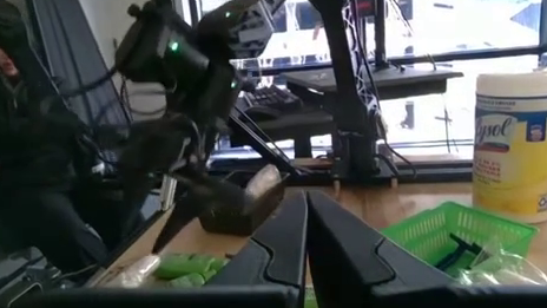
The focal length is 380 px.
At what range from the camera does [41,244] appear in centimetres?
149.1

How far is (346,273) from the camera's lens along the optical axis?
0.223 ft

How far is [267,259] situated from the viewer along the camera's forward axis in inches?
2.63

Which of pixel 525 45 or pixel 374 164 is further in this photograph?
pixel 525 45

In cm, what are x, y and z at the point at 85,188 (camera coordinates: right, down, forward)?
(-42.5, 7.7, 86.7)

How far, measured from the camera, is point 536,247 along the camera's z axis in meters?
0.48

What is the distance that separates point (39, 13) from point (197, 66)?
2584 millimetres

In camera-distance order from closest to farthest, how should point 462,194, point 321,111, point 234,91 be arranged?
point 234,91, point 462,194, point 321,111

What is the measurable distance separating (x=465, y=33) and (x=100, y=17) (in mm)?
3222

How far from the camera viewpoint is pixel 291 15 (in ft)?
10.97

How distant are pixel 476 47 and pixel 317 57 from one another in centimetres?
138.7

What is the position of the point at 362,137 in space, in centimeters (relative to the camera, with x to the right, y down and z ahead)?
(16.9, -3.2, 72.7)

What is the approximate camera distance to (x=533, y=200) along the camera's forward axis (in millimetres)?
526

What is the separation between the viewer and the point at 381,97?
113.2cm

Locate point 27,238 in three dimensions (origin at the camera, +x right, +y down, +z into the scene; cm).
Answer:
(-97.2, 33.5, 151.8)

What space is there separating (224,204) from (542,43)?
3.75 metres

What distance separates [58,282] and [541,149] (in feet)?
2.09

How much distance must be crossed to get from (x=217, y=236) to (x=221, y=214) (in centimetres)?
3.5

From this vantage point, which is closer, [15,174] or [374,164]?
[374,164]

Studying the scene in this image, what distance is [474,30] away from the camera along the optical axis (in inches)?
128.23

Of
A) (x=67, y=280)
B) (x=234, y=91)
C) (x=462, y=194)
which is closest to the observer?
(x=234, y=91)

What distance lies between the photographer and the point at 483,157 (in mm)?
548

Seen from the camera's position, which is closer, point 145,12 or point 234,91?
point 145,12
